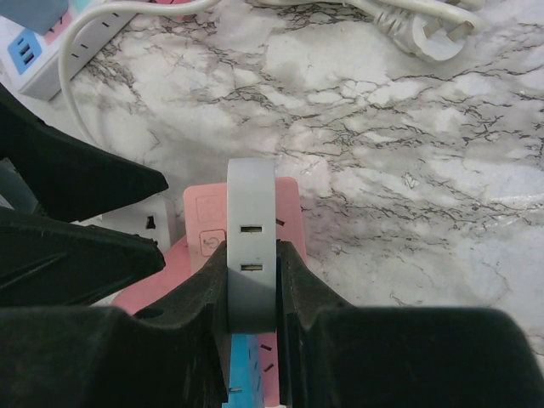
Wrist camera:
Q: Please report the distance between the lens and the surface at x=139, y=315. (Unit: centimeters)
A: 7.3 cm.
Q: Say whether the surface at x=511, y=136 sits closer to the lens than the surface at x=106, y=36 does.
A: Yes.
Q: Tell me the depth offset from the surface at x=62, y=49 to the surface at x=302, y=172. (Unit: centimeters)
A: -4.0 cm.
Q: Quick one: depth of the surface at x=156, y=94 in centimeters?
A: 29.1 cm.
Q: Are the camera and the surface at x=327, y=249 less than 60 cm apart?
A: Yes.
